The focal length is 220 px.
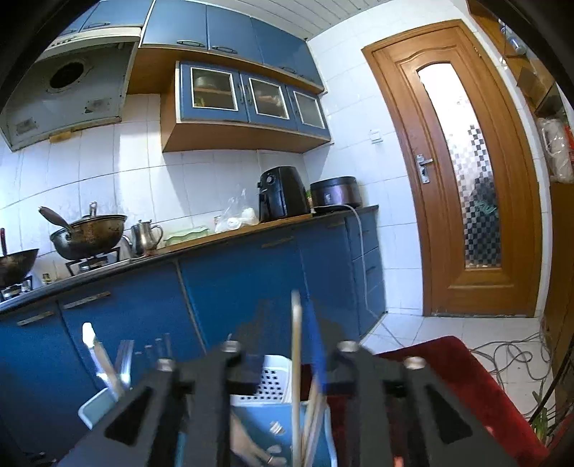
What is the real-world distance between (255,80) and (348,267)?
3.908 ft

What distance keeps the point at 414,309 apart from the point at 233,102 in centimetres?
168.9

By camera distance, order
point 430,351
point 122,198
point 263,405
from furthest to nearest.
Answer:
point 122,198 > point 430,351 > point 263,405

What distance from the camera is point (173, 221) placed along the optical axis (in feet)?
3.304

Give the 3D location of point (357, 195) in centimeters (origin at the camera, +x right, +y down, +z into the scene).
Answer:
(43.6, -33.8, 130.1)

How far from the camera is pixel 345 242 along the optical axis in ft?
3.643

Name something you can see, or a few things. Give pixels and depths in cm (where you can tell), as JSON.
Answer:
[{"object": "kettle", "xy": [145, 235], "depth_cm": 81.3}, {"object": "pale chopstick", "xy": [295, 359]}, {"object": "holder", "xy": [273, 406], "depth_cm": 11.2}, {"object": "air fryer", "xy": [282, 194], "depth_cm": 107.0}, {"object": "wooden door", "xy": [463, 172], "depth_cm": 90.5}]

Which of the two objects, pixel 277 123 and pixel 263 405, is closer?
pixel 263 405

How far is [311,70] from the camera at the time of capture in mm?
1246

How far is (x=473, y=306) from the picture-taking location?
99.6 centimetres

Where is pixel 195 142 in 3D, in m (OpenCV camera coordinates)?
(-0.485, -0.559, 0.986)

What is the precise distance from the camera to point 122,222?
609mm

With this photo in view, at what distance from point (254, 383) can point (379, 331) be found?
1.434 m

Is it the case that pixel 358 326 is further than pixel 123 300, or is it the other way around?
pixel 358 326

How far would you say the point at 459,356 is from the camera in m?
0.233

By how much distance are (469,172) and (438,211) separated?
1.041 ft

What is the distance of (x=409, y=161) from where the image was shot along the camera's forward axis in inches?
44.18

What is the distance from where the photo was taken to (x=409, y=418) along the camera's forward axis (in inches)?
1.83
